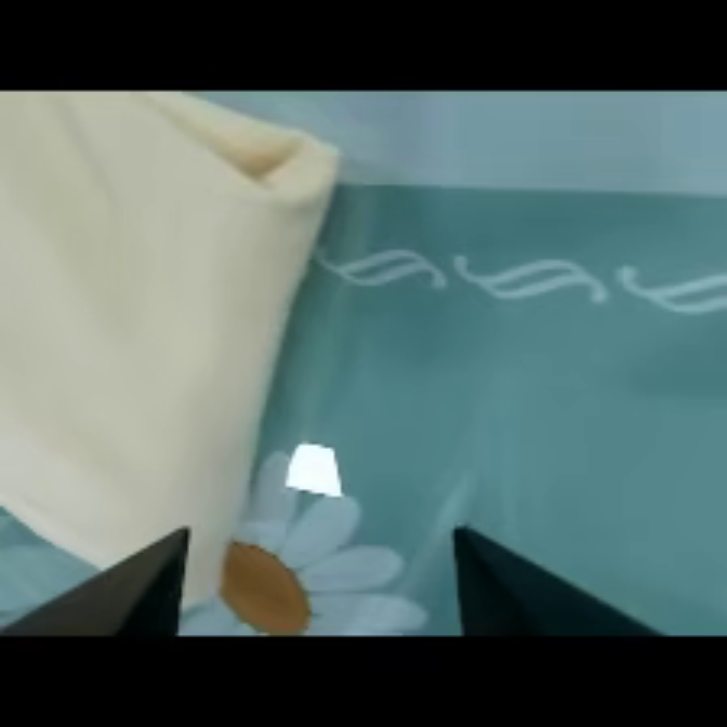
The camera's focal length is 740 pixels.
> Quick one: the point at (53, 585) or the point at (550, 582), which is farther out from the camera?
the point at (53, 585)
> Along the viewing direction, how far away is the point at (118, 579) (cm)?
~15.7 cm
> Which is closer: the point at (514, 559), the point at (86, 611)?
the point at (86, 611)
